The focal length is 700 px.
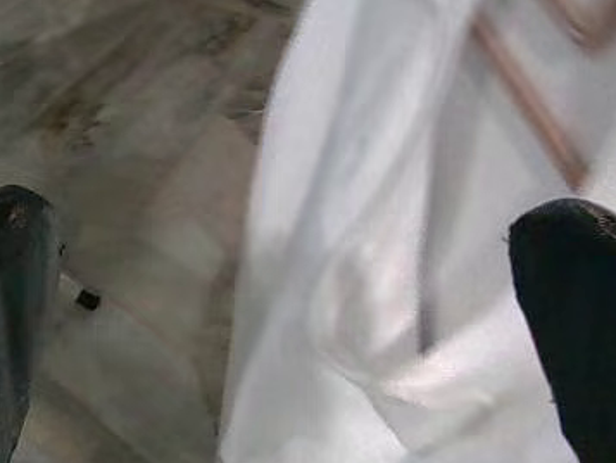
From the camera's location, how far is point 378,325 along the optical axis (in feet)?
1.204

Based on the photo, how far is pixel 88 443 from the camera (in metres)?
0.852

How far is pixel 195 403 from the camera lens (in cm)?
90.5

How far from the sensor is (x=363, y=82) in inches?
15.88

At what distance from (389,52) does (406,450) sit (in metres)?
0.211

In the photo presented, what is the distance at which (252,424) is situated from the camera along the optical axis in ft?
1.663

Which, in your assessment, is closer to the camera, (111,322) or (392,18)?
(392,18)

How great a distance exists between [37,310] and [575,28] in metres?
0.277

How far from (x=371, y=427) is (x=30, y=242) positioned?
340 millimetres

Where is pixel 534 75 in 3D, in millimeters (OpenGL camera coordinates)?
(100, 69, -316)

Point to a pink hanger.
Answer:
(532, 99)

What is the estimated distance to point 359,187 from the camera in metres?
0.392

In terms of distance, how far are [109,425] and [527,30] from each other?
0.730m

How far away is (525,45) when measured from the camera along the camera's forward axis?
320 millimetres

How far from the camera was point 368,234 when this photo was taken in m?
0.380

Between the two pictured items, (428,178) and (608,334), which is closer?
(608,334)

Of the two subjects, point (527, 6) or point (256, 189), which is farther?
point (256, 189)

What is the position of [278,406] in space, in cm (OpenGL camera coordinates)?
(-2.1, -11.7, -47.4)
